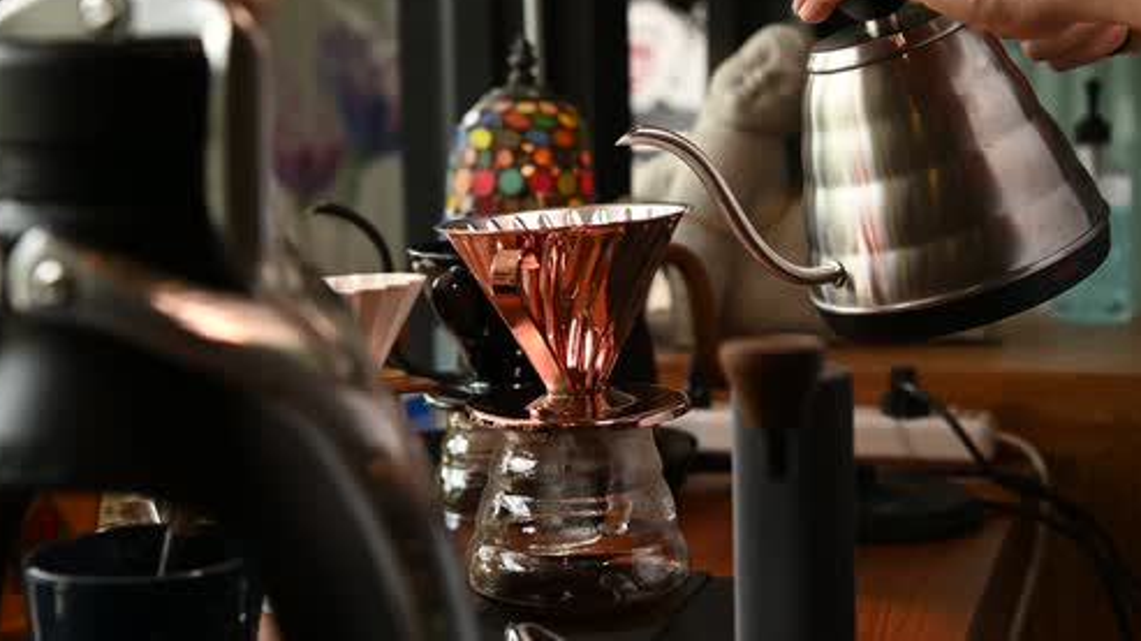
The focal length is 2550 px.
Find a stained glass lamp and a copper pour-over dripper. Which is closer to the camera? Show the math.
Stained glass lamp: pixel (519, 149), depth ~ 175.1 cm
Copper pour-over dripper: pixel (572, 306), depth ~ 129.8 cm
Comparison: 129.8 < 175.1
Closer to the camera: copper pour-over dripper
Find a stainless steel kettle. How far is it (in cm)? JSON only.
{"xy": [924, 179], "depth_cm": 136.7}
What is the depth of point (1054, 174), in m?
1.366
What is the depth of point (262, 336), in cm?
87.0
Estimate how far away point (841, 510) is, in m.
1.131
